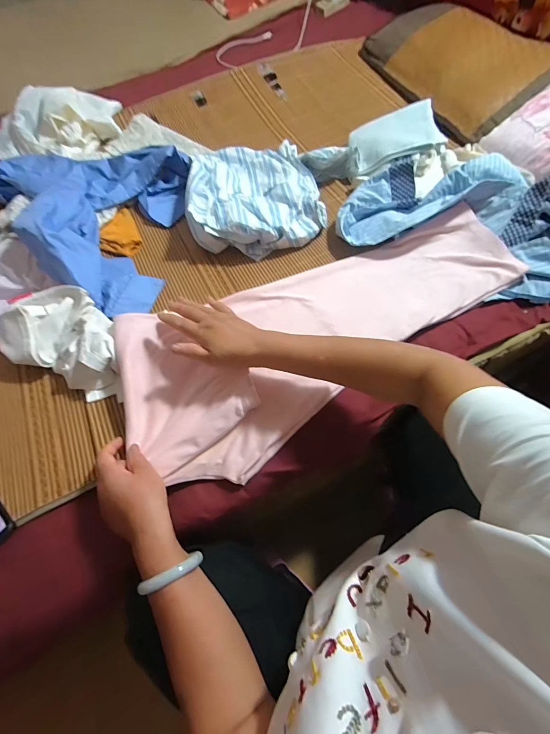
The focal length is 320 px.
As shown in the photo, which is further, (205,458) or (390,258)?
(390,258)

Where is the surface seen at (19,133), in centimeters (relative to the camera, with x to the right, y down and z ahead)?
(-65.6, -59.9, 82.3)

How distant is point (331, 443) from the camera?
69.2 cm

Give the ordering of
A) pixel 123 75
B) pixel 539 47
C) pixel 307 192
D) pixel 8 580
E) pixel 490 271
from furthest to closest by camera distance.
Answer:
1. pixel 123 75
2. pixel 539 47
3. pixel 307 192
4. pixel 490 271
5. pixel 8 580

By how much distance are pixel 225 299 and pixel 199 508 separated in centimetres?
35.2

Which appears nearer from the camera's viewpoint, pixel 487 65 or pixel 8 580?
pixel 8 580

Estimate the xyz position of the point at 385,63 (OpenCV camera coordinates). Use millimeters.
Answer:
(332, -911, 964)

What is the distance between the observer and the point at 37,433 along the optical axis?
19.36 inches

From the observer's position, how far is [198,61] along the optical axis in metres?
1.070

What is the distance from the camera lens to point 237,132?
2.955ft

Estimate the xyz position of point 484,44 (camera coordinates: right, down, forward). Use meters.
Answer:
(0.545, -0.837, 0.833)

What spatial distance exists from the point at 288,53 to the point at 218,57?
240 mm

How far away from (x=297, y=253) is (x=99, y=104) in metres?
0.785

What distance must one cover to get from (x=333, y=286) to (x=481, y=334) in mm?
269

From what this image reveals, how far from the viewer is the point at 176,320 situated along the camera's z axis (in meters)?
0.464

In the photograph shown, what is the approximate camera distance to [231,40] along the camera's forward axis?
1145 mm

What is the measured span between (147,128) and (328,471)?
101.0 cm

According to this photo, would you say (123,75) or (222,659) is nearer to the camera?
(222,659)

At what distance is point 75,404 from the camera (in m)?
0.513

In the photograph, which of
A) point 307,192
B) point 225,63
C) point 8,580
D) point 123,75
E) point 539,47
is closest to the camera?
point 8,580

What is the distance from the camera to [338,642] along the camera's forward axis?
10.90 inches

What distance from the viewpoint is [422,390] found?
1.193ft

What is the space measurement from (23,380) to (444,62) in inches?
48.02
